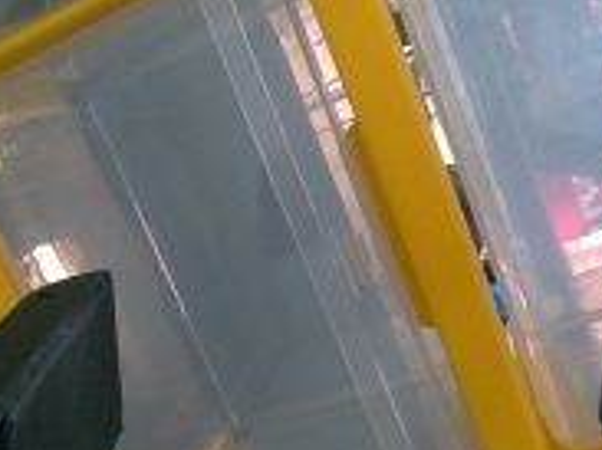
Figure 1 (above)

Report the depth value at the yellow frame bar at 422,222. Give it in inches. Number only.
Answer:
5.2
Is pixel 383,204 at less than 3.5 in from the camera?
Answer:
No
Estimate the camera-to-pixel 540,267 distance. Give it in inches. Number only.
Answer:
5.4
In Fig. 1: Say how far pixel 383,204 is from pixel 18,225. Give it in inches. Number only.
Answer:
3.2
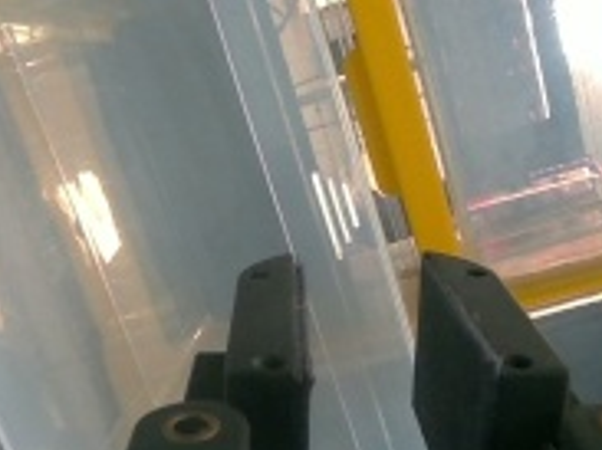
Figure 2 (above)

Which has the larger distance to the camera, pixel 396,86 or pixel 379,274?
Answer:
pixel 396,86
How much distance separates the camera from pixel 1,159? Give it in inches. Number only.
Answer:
6.8
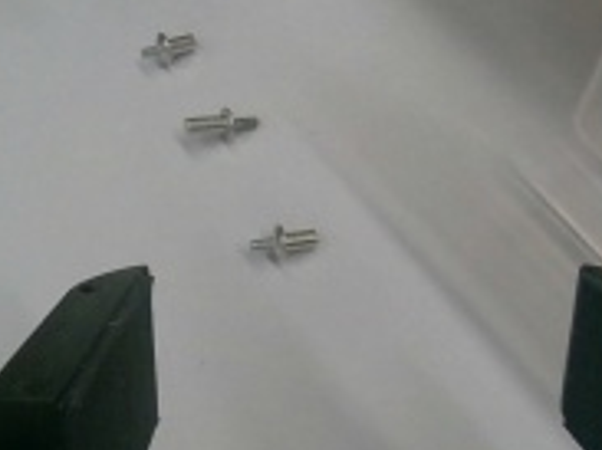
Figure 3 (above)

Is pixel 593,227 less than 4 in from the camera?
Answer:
No
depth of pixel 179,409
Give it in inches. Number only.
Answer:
6.5
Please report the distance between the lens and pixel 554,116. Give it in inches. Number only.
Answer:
8.1
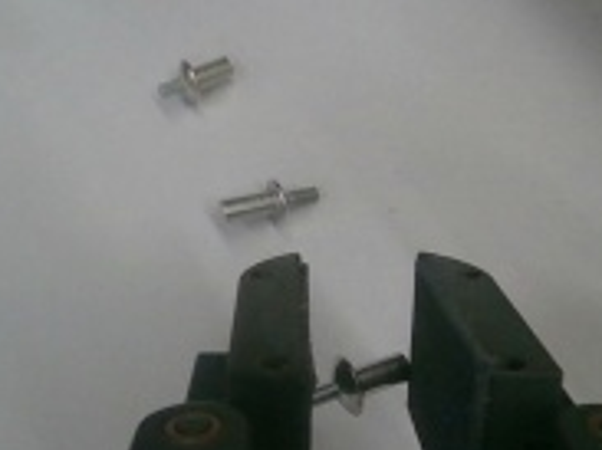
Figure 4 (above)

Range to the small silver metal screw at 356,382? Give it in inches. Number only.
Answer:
5.4
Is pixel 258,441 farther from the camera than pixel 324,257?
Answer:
No
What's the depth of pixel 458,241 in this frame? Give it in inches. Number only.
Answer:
5.8
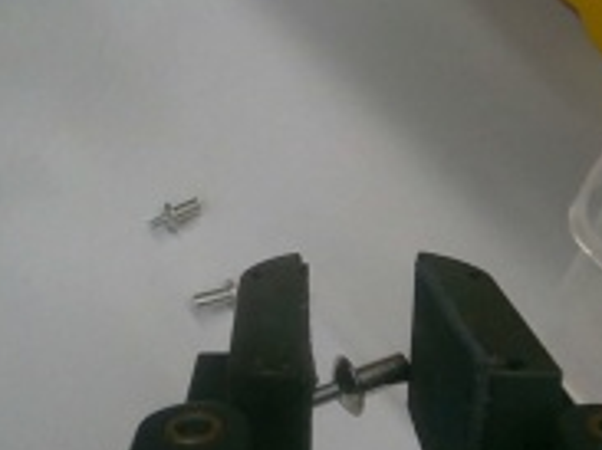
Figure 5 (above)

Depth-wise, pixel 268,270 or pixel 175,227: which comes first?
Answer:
pixel 268,270
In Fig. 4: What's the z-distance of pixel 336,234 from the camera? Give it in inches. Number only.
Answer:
5.8
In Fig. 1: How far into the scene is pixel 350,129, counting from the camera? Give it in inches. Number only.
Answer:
5.2
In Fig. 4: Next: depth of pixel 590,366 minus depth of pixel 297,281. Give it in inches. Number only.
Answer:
1.3
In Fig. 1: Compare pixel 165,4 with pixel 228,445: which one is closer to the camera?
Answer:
pixel 165,4
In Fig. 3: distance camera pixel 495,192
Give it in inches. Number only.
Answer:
7.6
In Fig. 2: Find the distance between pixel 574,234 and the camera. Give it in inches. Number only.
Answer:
8.1
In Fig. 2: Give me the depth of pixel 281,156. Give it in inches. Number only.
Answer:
4.9
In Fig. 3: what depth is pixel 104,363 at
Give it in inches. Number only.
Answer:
3.0
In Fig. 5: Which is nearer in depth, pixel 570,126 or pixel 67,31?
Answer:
pixel 570,126
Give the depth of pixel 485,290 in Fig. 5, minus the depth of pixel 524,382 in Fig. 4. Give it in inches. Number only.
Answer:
0.8
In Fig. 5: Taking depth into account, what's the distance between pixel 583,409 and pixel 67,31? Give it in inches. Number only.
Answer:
9.5
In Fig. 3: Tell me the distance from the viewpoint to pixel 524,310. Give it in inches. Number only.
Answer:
7.0
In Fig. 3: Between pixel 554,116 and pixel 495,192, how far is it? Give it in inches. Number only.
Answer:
1.3
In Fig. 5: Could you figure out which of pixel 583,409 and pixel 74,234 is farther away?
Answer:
pixel 74,234
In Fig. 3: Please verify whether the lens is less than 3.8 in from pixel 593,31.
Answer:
No
